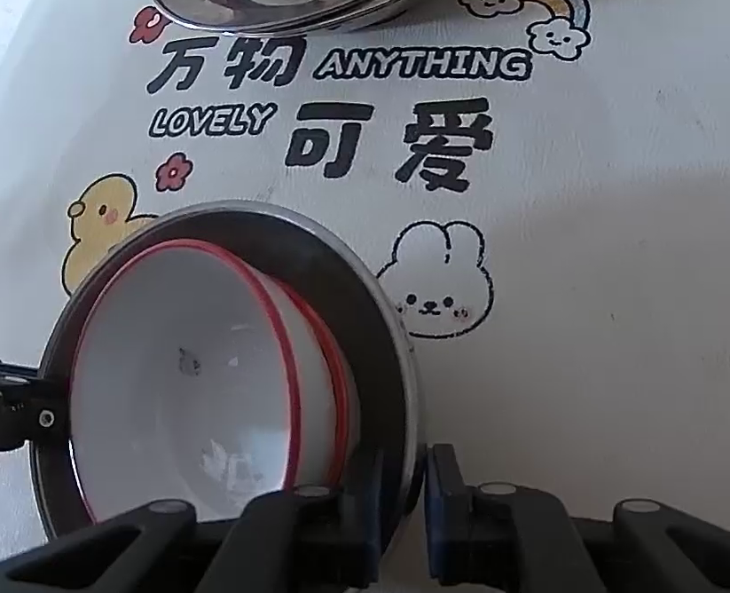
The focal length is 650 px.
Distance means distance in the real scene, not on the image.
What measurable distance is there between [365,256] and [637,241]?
0.300 ft

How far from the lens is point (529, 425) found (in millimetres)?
189

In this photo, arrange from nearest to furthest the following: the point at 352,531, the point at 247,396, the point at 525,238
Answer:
1. the point at 352,531
2. the point at 247,396
3. the point at 525,238

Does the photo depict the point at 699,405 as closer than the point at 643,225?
Yes

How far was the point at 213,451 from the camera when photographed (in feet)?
0.55

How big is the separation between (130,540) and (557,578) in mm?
55

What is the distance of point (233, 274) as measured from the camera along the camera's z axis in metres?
0.15

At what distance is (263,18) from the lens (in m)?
0.24

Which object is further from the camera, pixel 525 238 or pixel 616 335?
pixel 525 238

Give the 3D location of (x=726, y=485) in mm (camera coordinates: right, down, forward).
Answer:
(102, 54, 161)

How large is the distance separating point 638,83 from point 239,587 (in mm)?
210

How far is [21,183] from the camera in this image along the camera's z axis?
316 millimetres

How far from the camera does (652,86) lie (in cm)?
20.7

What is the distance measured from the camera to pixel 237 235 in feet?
0.53

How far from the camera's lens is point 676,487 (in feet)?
0.55

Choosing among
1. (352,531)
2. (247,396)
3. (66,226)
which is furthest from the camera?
(66,226)

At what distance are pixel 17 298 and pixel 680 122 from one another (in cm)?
29.7

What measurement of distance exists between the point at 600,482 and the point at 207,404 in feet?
0.37

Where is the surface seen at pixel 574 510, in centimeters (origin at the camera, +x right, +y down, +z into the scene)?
(6.0, 6.2, 17.6)

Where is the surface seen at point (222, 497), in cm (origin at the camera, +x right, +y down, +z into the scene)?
(-3.8, 5.2, 16.4)

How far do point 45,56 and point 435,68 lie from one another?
0.841 feet

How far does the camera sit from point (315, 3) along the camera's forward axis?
245 millimetres

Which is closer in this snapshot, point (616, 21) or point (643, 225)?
point (643, 225)
